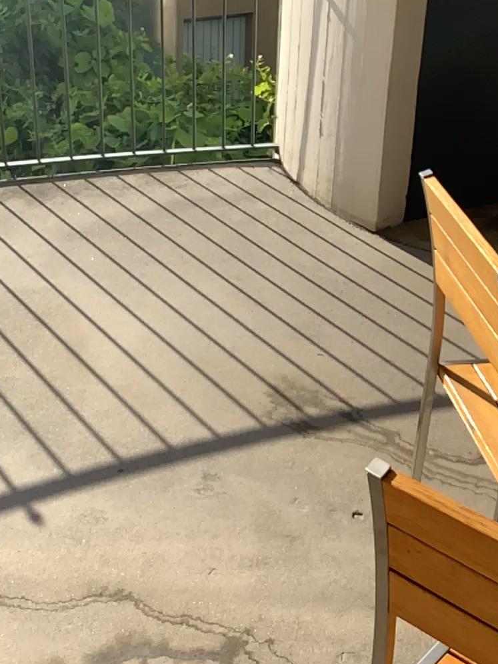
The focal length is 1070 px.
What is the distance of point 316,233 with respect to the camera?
3.82m

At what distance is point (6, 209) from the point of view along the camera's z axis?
3.96m

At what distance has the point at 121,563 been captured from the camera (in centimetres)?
224

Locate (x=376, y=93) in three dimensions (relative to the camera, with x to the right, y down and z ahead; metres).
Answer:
(0.44, -0.83, 3.69)

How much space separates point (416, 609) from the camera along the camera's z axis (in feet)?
3.86

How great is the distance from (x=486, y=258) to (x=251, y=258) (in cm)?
173

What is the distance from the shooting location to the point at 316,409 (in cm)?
281

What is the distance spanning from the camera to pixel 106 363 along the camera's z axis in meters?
2.98

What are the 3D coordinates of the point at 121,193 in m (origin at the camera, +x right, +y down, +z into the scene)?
(-0.49, -0.53, 4.14)

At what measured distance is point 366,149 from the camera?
381cm

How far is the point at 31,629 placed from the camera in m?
2.07

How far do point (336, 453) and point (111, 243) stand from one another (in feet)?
4.56

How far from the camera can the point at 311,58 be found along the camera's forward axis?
4082 millimetres

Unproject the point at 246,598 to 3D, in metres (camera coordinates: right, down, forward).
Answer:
(0.00, 0.53, 2.16)
